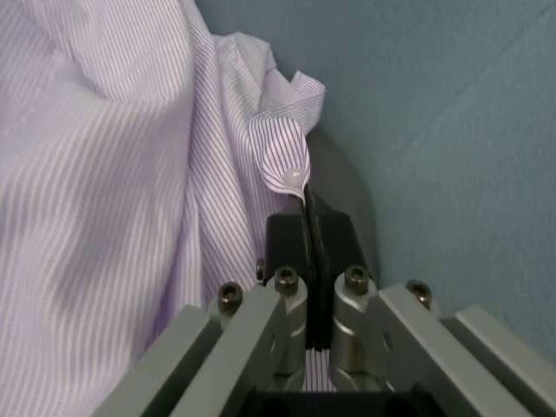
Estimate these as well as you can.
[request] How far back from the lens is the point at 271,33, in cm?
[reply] about 27.9 cm
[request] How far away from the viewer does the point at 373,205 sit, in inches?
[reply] about 12.5 in
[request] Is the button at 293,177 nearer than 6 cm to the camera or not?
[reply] no
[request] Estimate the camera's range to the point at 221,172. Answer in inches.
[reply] about 6.2 in
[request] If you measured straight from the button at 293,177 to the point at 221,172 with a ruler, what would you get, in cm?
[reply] about 4.0 cm
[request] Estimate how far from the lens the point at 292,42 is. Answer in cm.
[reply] about 27.7 cm
